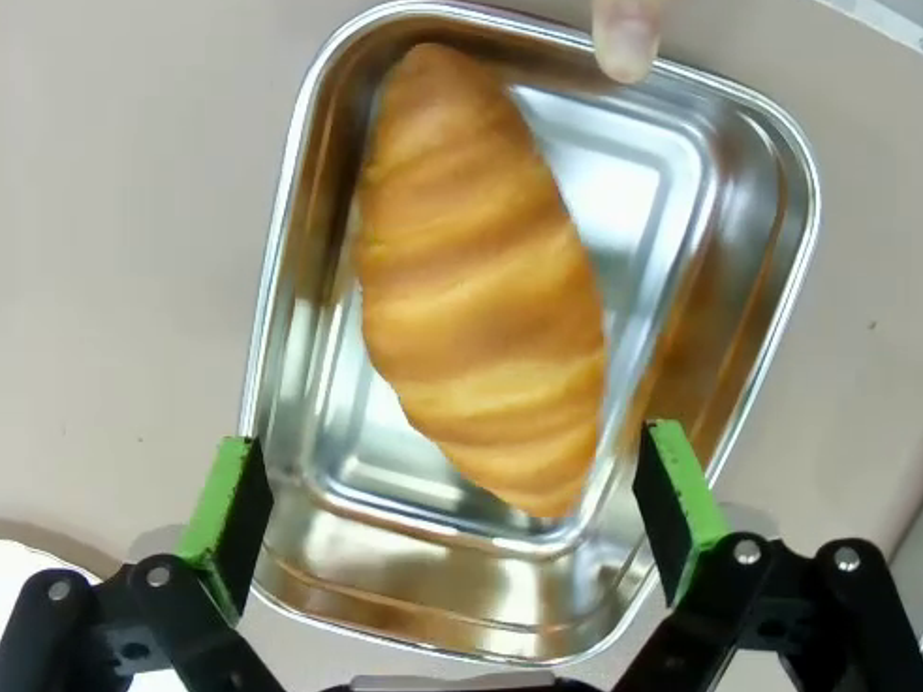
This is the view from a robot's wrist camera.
<question>How wide do my fingers need to spread to hold the bread?
A) 6cm B) 10cm C) 4cm</question>
<answer>A</answer>
<question>what's the real distance the bread near (474,301) to the container near (745,341)
A) 1cm B) 4cm C) 2cm D) 7cm</question>
<answer>D</answer>
<question>Depth of the container from the viewer?
A) 6cm B) 16cm C) 10cm</question>
<answer>B</answer>
